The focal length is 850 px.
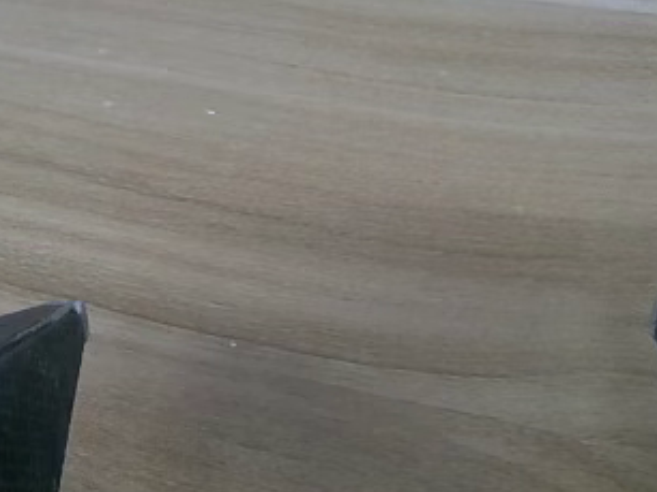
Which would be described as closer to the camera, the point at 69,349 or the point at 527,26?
the point at 69,349

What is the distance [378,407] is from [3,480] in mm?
65

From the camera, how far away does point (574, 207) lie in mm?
142

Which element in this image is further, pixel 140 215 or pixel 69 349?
pixel 140 215

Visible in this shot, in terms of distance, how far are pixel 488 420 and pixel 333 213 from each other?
4.4 centimetres

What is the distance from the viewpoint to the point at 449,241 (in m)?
0.141

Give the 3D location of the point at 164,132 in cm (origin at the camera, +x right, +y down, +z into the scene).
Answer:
(-3.2, -2.2, 16.3)

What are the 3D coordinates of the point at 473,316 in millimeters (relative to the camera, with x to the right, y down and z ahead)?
(22, 11, 133)

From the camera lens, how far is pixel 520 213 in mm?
143

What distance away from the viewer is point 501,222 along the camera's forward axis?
0.142 m

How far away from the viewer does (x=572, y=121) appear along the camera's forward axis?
153 mm

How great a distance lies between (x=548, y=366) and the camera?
0.127m

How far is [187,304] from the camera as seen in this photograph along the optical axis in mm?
141

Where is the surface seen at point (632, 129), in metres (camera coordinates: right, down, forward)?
(0.053, -0.020, 0.150)

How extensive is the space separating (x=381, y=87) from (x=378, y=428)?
0.223 feet

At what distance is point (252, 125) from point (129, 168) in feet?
0.080

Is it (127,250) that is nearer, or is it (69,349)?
(69,349)

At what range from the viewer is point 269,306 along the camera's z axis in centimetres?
13.9

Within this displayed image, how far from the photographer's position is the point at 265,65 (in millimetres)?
169

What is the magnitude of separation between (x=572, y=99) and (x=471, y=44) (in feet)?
0.077
